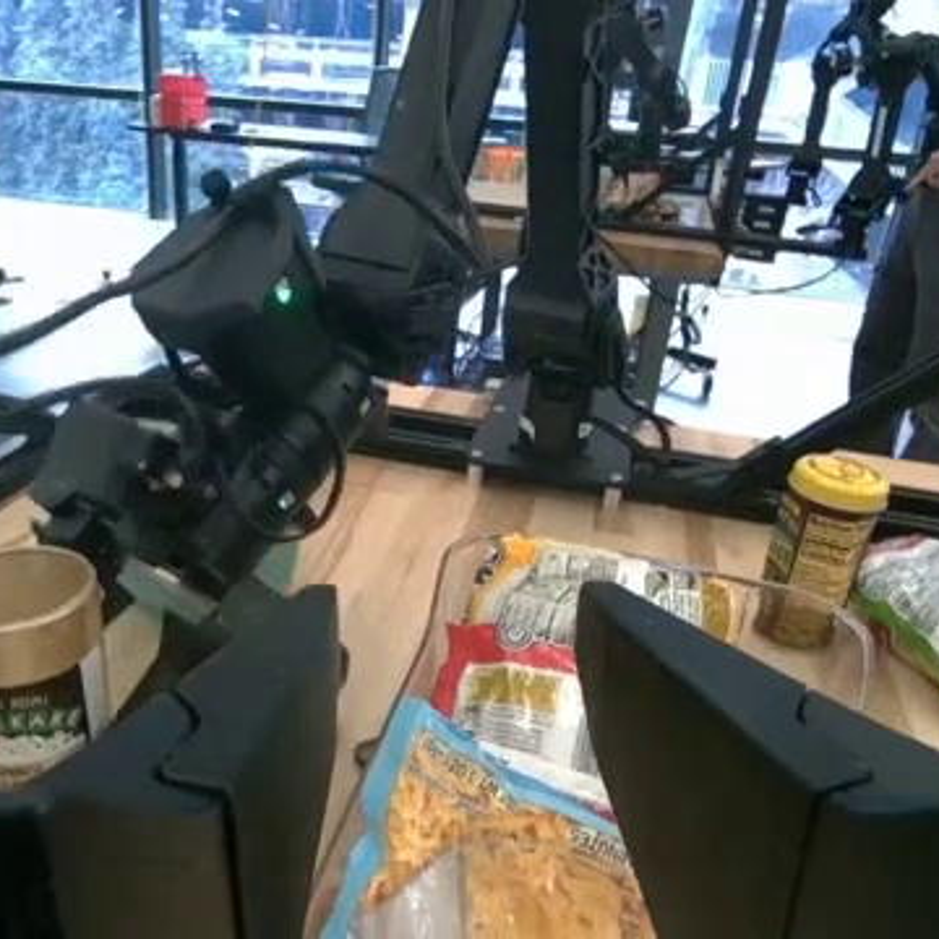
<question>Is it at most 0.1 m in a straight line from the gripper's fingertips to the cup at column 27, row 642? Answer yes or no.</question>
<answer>no</answer>
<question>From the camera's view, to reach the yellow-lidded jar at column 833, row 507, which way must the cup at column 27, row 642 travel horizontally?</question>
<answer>right</answer>
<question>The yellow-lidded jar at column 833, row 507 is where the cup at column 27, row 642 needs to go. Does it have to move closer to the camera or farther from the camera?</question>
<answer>farther</answer>
